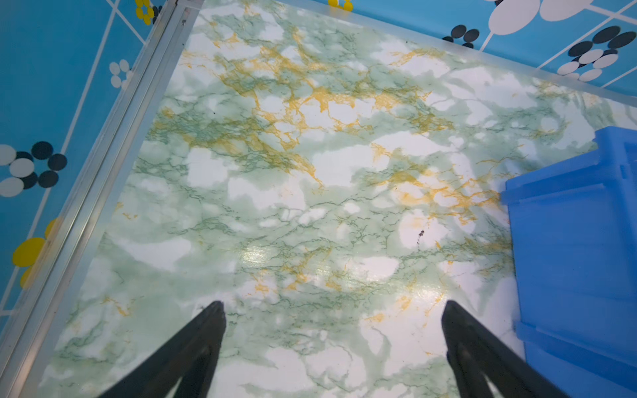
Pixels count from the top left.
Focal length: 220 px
> Would you need to slide right to line up with the blue bin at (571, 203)?
(a) Yes (b) No
a
> Given the gripper's current pointing direction, how far ahead of the fingertips is the blue bin?
(a) 24 cm (b) 6 cm (c) 12 cm (d) 50 cm
c
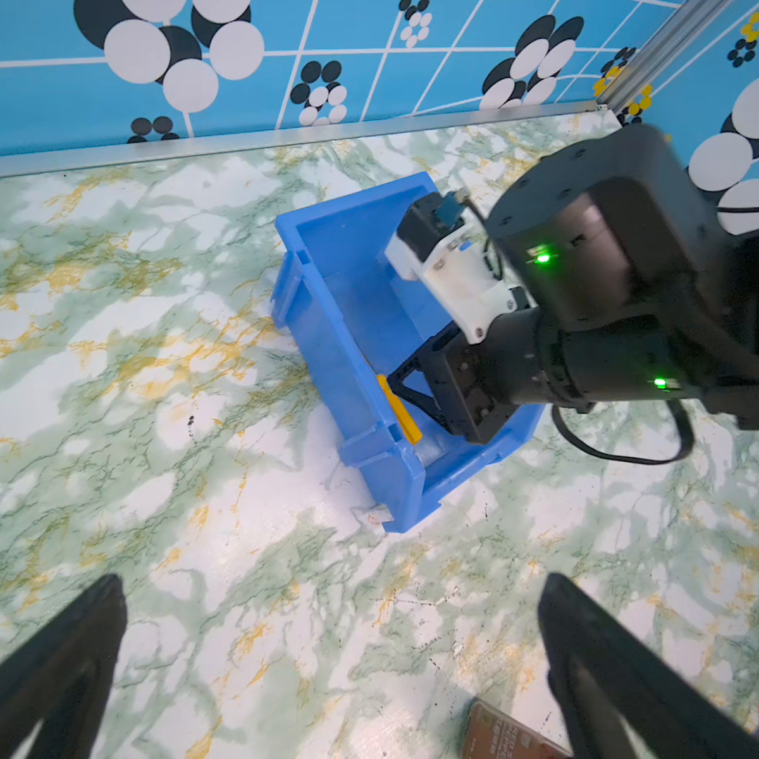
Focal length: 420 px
> Would you need to slide right to line up with the blue bin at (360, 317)?
(a) Yes (b) No
a
> Given the gripper's current pointing direction, how far ahead of the fingertips is the blue bin?
(a) 35 cm (b) 58 cm
a
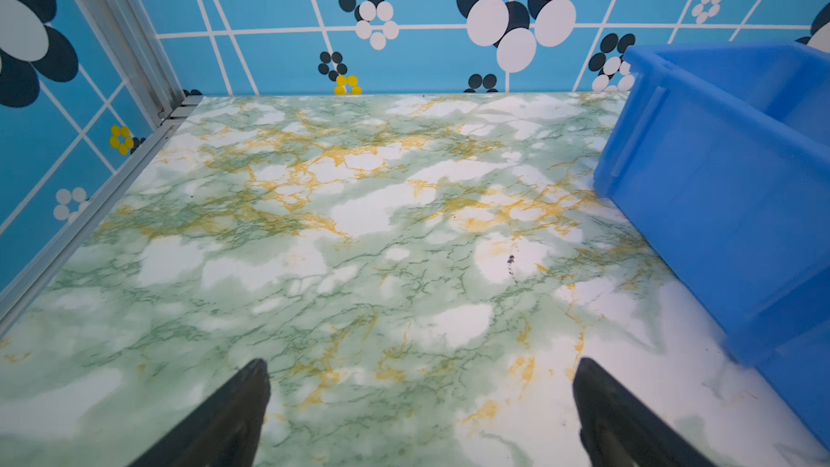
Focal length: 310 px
> Would you need to slide right to line up with the blue bin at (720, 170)?
(a) Yes (b) No
a
> Given the gripper's current pointing direction, how far ahead of the fingertips is the blue bin?
(a) 20 cm (b) 11 cm
b
